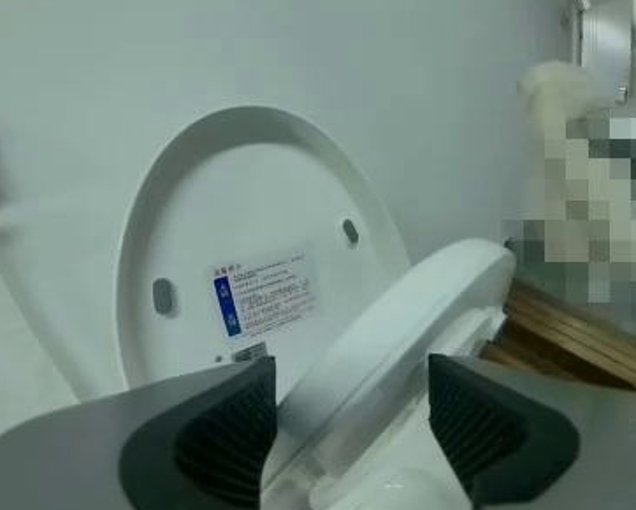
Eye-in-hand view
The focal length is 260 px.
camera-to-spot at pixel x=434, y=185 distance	66.9 cm
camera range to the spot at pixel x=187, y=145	24.8 cm
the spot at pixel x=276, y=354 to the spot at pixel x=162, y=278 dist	18.8 cm
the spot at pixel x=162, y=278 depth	27.4 cm
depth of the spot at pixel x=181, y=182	27.1 cm
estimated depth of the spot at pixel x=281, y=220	34.6 cm
